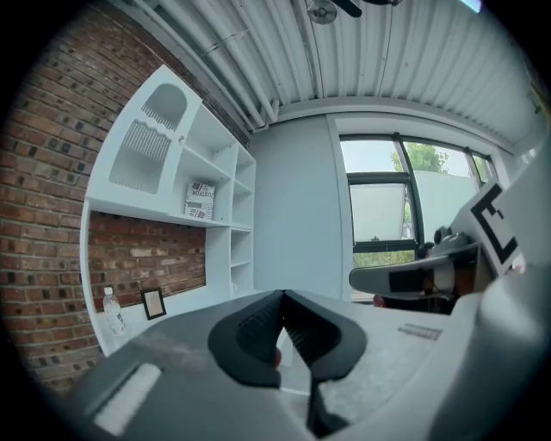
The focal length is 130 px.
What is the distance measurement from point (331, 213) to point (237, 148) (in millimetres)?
947

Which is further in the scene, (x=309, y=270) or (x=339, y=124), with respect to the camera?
(x=339, y=124)

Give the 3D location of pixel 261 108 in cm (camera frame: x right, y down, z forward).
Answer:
(-20.1, -133.8, 121.7)

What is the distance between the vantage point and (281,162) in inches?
52.01

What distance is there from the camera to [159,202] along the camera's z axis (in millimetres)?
361

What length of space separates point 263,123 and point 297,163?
24.84 inches

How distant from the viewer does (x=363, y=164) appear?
1.35m

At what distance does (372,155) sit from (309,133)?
0.85m

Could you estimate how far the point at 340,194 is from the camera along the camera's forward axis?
3.690 ft

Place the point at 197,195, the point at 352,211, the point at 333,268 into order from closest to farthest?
the point at 197,195 < the point at 333,268 < the point at 352,211

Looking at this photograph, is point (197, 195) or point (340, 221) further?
point (340, 221)

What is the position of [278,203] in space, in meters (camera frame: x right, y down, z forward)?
(0.000, -0.190, 1.273)

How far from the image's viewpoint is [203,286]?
2.546 feet

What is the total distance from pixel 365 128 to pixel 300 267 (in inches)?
72.85

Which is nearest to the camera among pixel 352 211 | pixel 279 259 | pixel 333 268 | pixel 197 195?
pixel 197 195

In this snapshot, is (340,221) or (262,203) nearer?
(340,221)

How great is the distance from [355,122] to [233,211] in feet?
5.63

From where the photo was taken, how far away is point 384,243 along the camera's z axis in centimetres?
116.4

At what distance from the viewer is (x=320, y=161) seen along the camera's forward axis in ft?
3.96

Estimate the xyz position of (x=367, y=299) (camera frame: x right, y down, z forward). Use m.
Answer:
(0.988, 0.853, 1.163)

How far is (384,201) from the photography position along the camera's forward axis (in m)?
1.27

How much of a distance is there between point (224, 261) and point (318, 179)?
3.510 feet

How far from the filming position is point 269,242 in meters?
1.25
